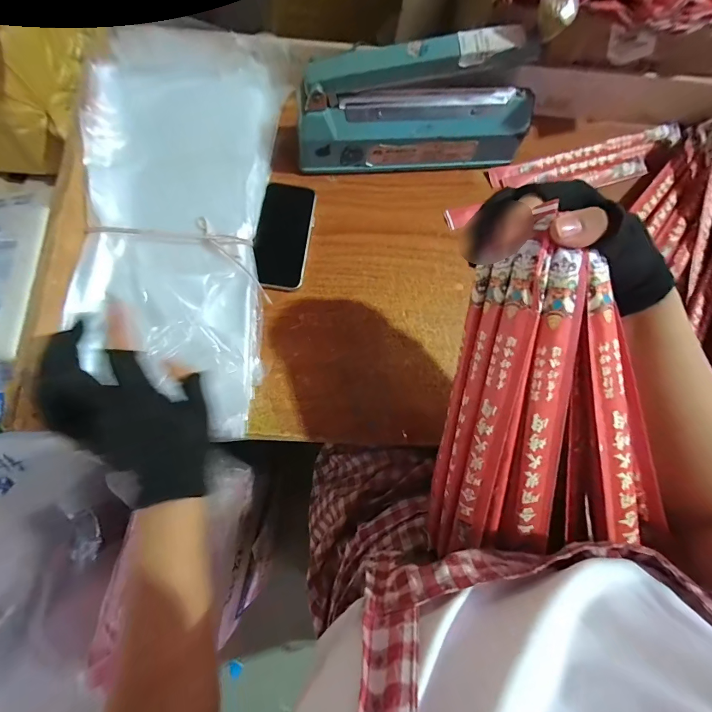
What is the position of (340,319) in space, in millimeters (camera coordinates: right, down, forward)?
(-21, -49, 474)

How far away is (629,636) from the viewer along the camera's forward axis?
0.610 ft

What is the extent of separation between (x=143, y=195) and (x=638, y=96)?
0.806 metres

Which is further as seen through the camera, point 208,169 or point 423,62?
point 208,169

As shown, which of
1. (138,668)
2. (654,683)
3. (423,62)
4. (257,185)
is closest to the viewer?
(654,683)

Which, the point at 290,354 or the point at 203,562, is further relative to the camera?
the point at 290,354

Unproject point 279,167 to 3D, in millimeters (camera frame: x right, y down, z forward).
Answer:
(-110, -270, 505)

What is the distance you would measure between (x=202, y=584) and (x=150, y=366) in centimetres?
18.6

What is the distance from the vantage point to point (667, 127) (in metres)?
0.529

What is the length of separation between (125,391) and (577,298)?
327 millimetres

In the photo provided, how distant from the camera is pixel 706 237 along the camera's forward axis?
475mm

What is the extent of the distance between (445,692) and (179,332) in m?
0.381

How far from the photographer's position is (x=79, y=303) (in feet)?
1.353

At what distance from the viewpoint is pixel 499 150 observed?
48.7 centimetres

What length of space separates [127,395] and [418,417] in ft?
1.038

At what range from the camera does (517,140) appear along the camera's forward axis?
473mm

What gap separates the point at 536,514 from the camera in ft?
0.915

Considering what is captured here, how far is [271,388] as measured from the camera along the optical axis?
1.461 ft

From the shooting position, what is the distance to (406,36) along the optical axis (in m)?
0.589

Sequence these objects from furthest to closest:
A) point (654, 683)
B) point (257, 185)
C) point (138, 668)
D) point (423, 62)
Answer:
point (257, 185) > point (423, 62) > point (138, 668) > point (654, 683)

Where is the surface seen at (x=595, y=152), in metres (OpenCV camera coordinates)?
(0.352, -0.300, 0.519)

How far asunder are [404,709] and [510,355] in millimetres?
206
